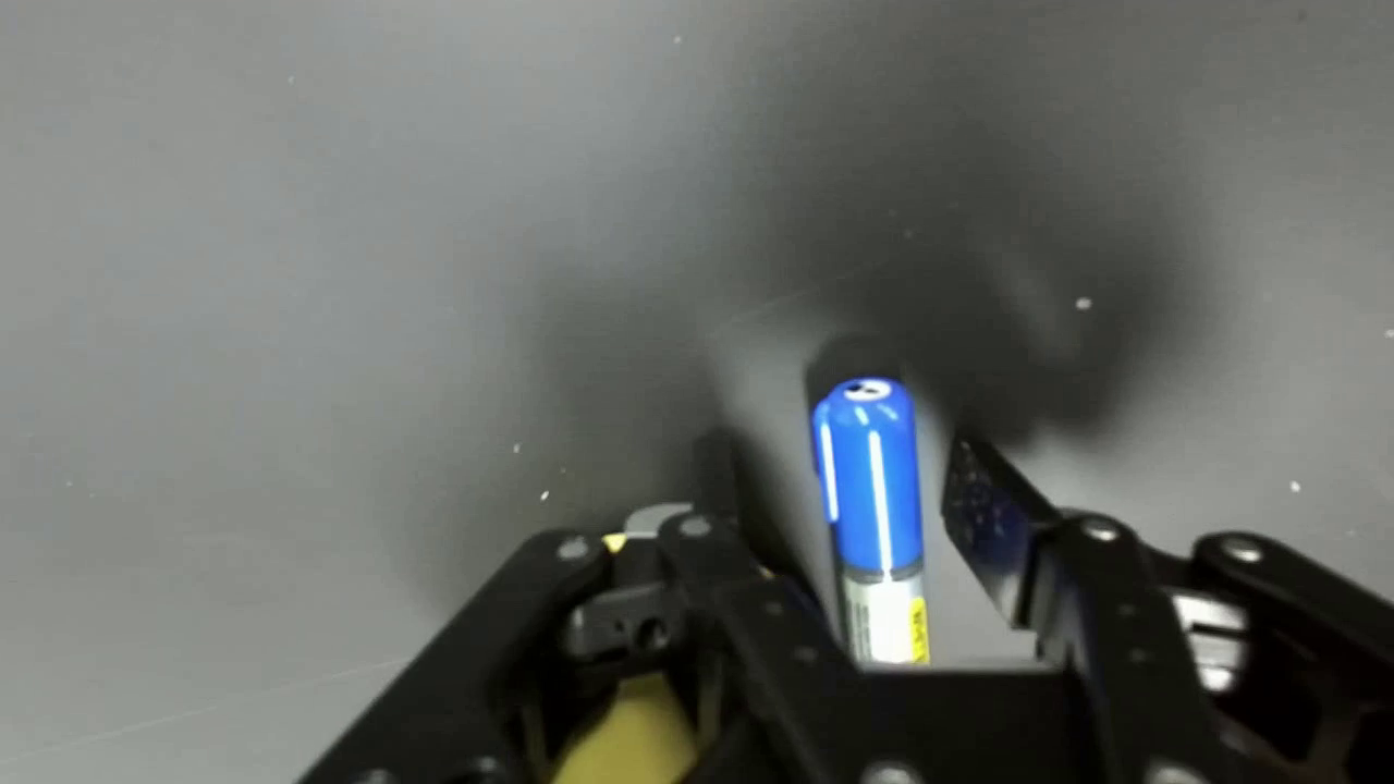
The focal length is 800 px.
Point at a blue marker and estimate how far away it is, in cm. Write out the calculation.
Location: (878, 480)
Endpoints: (831, 525), (921, 518)
Apparent size = sqrt((921 - 831)**2 + (525 - 518)**2) = 90 px
Actual size ~ 1.9 cm
Depth = focal length * actual size / apparent size = 800 * 1.9 / 90 = 16.9 cm
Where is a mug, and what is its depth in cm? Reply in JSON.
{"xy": [634, 740], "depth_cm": 11.6}
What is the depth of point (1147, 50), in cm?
14.0
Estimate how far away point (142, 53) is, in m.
0.159
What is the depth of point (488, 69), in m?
0.153
